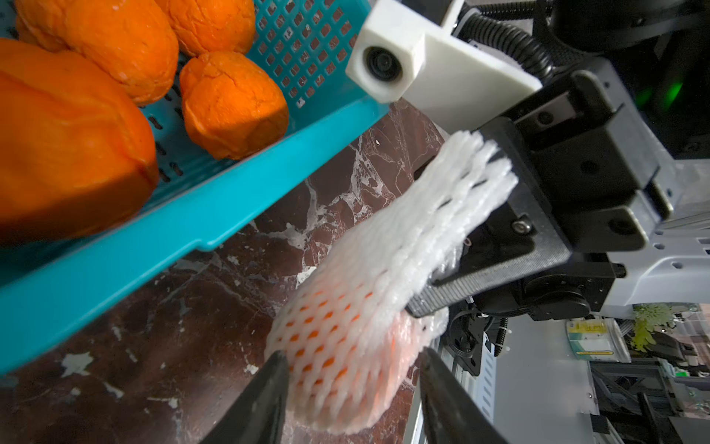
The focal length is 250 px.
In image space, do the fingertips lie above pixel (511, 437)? Yes.
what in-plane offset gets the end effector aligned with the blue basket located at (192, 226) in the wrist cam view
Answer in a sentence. For a straight-on approach to the blue basket located at (192, 226), shift the end effector 1.8 inches to the left and 2.2 inches up.
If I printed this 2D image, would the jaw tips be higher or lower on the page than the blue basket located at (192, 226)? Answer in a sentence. The jaw tips are lower in the 2D image.
